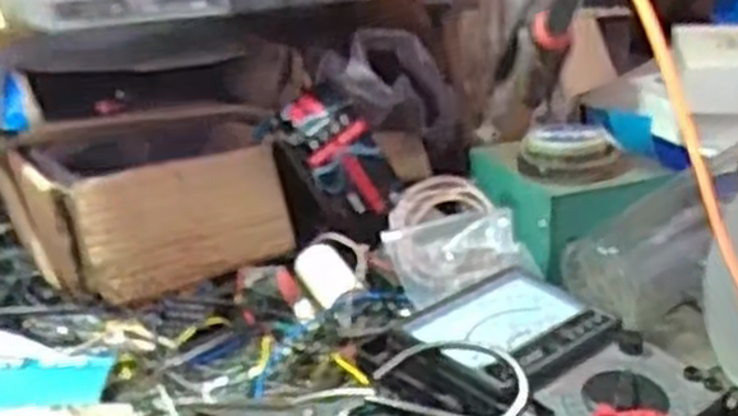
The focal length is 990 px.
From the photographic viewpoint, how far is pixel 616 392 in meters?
0.512

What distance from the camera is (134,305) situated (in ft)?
2.184

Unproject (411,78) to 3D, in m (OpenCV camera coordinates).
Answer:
(0.036, -0.106, 0.825)

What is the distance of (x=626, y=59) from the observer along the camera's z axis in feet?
3.429

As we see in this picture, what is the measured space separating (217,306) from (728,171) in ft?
1.210

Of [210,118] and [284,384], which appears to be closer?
[284,384]

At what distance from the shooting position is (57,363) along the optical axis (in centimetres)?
62.2

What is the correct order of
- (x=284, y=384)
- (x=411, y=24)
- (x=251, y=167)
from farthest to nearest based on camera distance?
1. (x=411, y=24)
2. (x=251, y=167)
3. (x=284, y=384)

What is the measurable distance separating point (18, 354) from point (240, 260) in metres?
0.158

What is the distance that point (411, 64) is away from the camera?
2.723 feet

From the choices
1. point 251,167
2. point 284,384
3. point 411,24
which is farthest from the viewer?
point 411,24

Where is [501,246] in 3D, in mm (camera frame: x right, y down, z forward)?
(90, 26, 666)

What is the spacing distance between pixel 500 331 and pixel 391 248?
134 mm

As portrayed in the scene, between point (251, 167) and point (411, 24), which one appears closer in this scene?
point (251, 167)

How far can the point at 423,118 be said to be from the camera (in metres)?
0.814

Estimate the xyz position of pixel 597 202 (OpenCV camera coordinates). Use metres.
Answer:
(0.154, -0.004, 0.661)

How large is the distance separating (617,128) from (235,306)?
330mm

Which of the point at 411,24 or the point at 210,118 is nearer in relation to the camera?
the point at 210,118

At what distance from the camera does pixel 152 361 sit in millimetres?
626

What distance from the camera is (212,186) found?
2.290ft

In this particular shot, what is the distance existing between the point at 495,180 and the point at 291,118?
0.532ft

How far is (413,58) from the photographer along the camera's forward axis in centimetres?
82.9

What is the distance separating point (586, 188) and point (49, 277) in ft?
1.249
